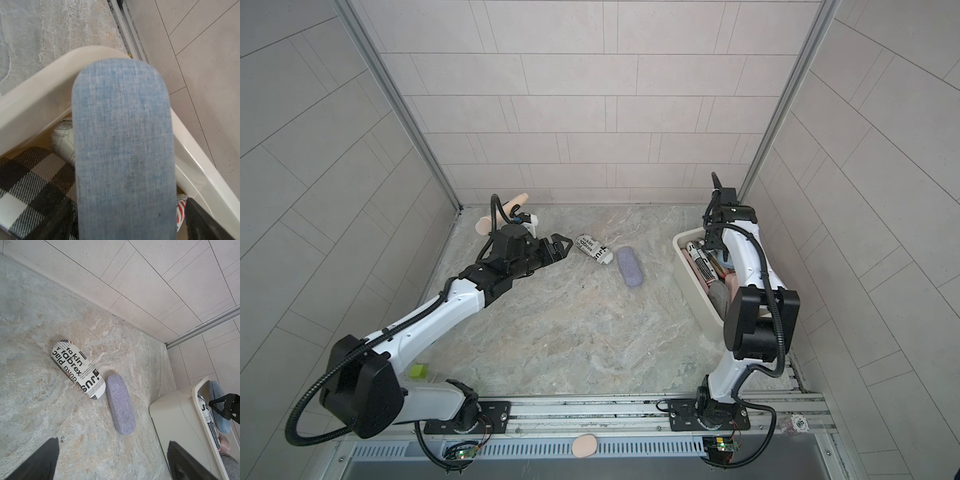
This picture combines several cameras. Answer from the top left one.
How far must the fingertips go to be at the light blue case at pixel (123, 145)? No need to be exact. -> around 5 centimeters
